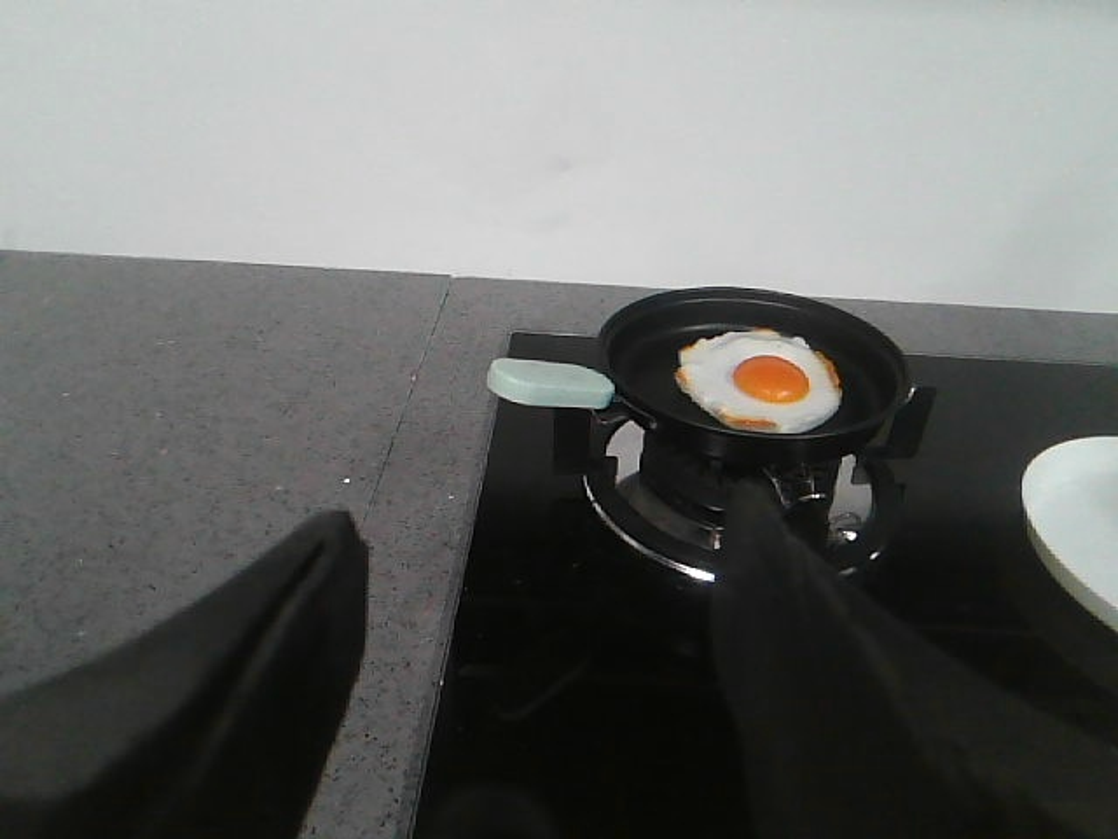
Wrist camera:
Query: To get the fried egg at column 759, row 380 centred in the shot as soon as possible, should the camera turn left or right?
Result: Right
Query: Which way does the pan handle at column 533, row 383 slide in the picture if it's pulled toward the fried egg at column 759, row 380, left or right?
Result: Right
